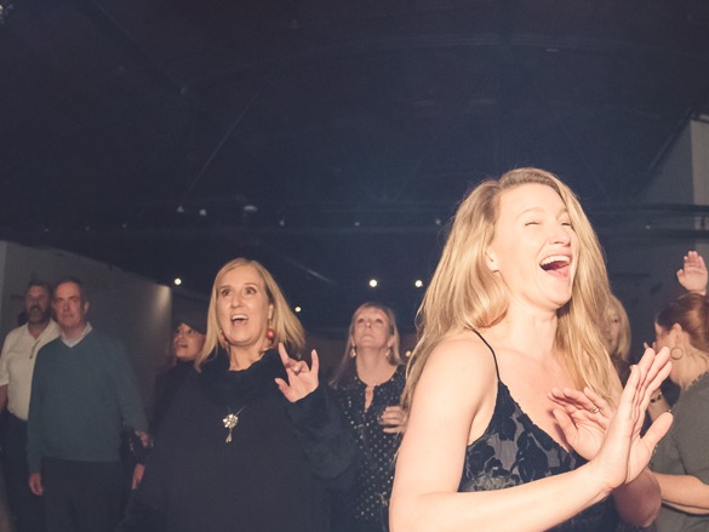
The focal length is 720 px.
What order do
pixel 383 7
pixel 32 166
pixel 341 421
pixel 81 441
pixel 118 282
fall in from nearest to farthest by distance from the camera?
1. pixel 341 421
2. pixel 81 441
3. pixel 383 7
4. pixel 32 166
5. pixel 118 282

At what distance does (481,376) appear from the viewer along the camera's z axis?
106cm

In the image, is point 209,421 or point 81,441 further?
point 81,441

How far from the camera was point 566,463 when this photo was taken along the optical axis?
1155mm

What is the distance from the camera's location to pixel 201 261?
18.6m

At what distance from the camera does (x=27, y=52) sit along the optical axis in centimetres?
815

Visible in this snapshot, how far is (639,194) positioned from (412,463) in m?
13.4

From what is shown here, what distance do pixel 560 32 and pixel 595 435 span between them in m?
8.41

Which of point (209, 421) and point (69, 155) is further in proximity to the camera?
point (69, 155)

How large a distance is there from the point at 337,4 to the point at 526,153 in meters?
4.44

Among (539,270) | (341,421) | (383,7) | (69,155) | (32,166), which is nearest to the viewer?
(539,270)

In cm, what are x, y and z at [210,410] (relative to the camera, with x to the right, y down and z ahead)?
(-44, 48, 248)

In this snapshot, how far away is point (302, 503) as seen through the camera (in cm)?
237

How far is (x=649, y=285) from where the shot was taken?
43.2 ft

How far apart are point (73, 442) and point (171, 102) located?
723 centimetres

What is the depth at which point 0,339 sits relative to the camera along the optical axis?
4444mm

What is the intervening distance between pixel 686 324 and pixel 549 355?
121 centimetres

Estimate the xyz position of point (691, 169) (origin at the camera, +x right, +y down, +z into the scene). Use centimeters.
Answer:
(582, -168, 1151)

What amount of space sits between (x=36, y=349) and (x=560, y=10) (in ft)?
21.5

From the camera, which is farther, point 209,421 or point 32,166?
point 32,166

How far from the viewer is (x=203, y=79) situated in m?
9.87

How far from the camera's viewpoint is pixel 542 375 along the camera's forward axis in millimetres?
1225

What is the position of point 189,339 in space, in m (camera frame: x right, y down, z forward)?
(-0.83, 0.42, 4.18)
